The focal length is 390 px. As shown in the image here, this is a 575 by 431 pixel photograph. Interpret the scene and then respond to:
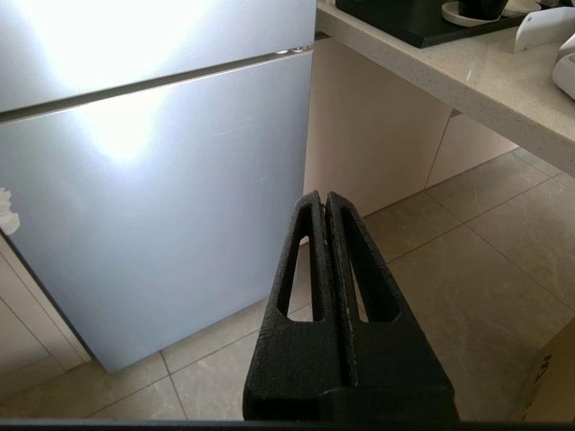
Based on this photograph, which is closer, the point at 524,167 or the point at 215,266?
the point at 215,266

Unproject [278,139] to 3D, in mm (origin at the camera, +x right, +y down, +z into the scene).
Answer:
(-19, -167, 859)

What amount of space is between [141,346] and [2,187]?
0.610m

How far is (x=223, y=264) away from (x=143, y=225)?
27.5 centimetres

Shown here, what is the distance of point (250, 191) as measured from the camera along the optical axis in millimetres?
911

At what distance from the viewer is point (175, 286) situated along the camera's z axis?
0.989 meters

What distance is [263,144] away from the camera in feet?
2.768

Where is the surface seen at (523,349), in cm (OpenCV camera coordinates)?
(71.8, 40.9, 117.9)

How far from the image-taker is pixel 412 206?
1582mm

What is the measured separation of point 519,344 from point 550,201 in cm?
72.1

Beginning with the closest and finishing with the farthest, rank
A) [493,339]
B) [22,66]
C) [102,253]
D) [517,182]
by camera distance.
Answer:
1. [22,66]
2. [102,253]
3. [493,339]
4. [517,182]

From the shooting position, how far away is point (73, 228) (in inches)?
28.80

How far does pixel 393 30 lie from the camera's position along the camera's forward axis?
66.7cm

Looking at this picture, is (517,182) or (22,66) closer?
(22,66)

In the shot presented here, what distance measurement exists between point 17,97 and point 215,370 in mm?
848

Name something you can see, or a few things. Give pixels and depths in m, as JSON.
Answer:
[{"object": "bottom door", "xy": [134, 228], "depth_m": 0.804}]

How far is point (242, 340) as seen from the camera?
118.1cm

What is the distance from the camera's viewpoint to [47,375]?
1.081m
